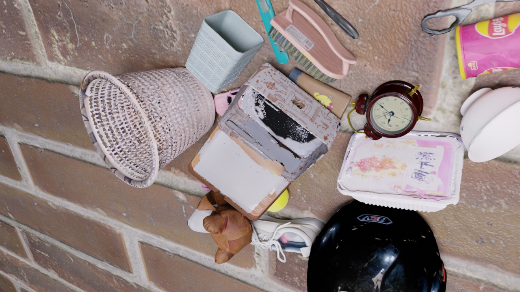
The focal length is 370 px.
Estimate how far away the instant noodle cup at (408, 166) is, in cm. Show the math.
Edges: (341, 165), (462, 173)
Physical span ≈ 19.3 cm
Span in pixels = √((462 − 341)² + (173 − 165)²) = 121 px
Distance from the camera = focal length × physical span ÷ span in pixels = 370 × 19.3 ÷ 121 = 59.0 cm
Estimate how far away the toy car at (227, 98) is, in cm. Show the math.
Edges: (239, 87), (220, 116)
Physical span ≈ 6.8 cm
Span in pixels = √((239 − 220)² + (116 − 87)²) = 35 px
Distance from the camera = focal length × physical span ÷ span in pixels = 370 × 6.8 ÷ 35 = 71.9 cm
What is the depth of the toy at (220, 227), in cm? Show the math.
Edges: (207, 187), (251, 242)
Physical span ≈ 15.3 cm
Span in pixels = √((251 − 207)² + (242 − 187)²) = 70 px
Distance from the camera = focal length × physical span ÷ span in pixels = 370 × 15.3 ÷ 70 = 80.9 cm
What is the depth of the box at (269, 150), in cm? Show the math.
Edges: (312, 77), (227, 202)
Physical span ≈ 27.6 cm
Span in pixels = √((312 − 227)² + (202 − 77)²) = 151 px
Distance from the camera = focal length × physical span ÷ span in pixels = 370 × 27.6 ÷ 151 = 67.6 cm
